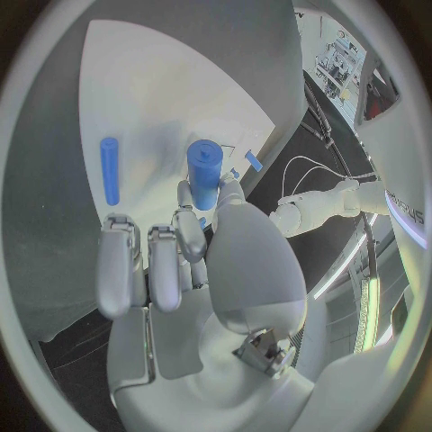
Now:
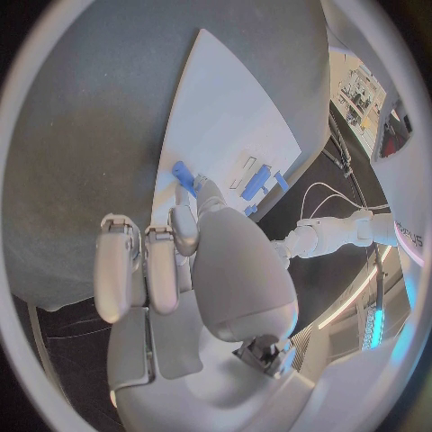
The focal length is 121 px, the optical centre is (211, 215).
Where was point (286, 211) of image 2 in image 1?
[267, 190]
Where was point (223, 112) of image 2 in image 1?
[147, 100]
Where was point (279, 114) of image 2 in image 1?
[234, 85]
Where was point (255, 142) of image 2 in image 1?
[207, 124]
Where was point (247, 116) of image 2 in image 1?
[184, 95]
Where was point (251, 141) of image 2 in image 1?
[201, 124]
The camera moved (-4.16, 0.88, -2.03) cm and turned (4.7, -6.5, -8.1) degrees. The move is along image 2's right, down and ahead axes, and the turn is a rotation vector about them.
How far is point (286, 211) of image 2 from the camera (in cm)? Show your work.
Match in image 1: (267, 190)
Lens distortion: too large to triangulate
Depth ~ 71.4 cm
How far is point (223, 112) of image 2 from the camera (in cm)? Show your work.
Match in image 1: (147, 100)
Lens distortion: too large to triangulate
Depth ~ 9.9 cm
